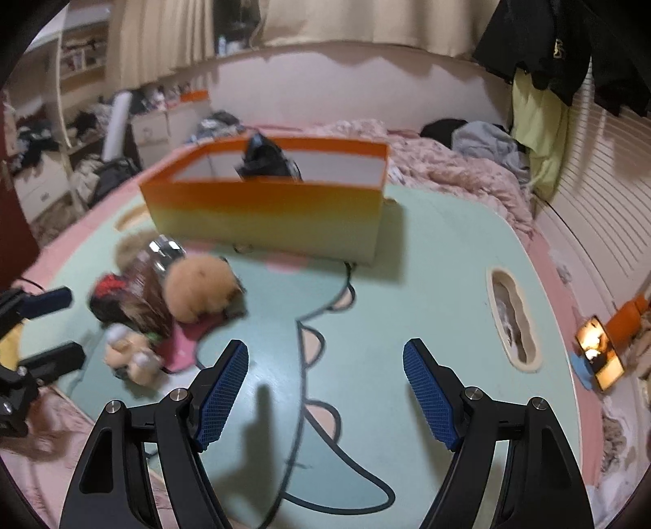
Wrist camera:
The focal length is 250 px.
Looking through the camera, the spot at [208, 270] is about 15.1 cm away.
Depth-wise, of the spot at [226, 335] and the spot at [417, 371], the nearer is the spot at [417, 371].
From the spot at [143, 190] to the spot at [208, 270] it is 14.5 cm.
